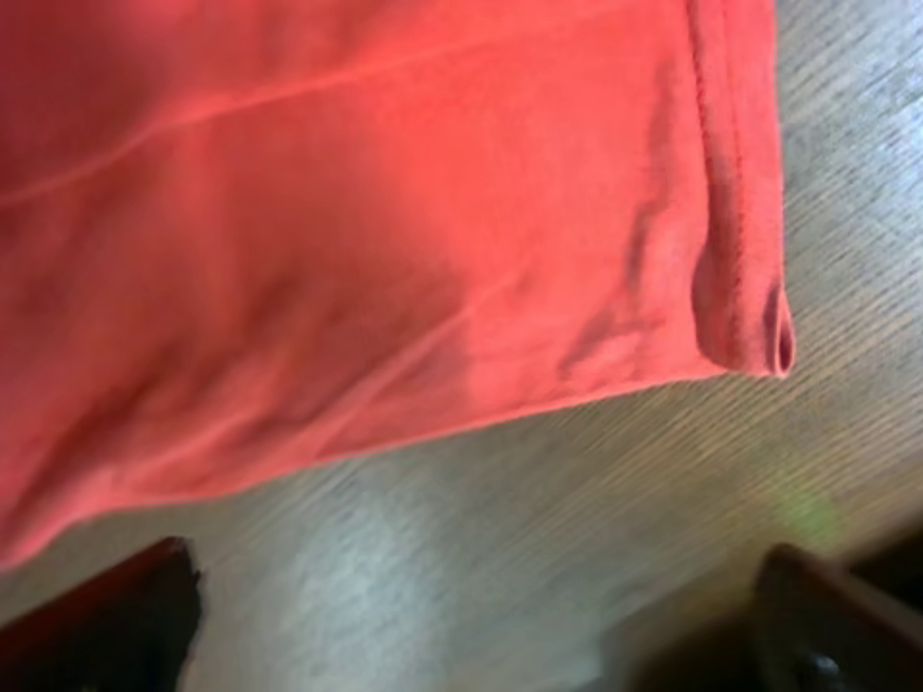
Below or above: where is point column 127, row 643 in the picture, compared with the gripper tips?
In the picture, point column 127, row 643 is below the gripper tips.
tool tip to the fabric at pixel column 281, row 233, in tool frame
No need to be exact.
5cm to the left, 3cm up and 7cm forward from the fingertips.
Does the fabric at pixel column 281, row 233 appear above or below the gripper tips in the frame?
In the frame, the fabric at pixel column 281, row 233 is above the gripper tips.
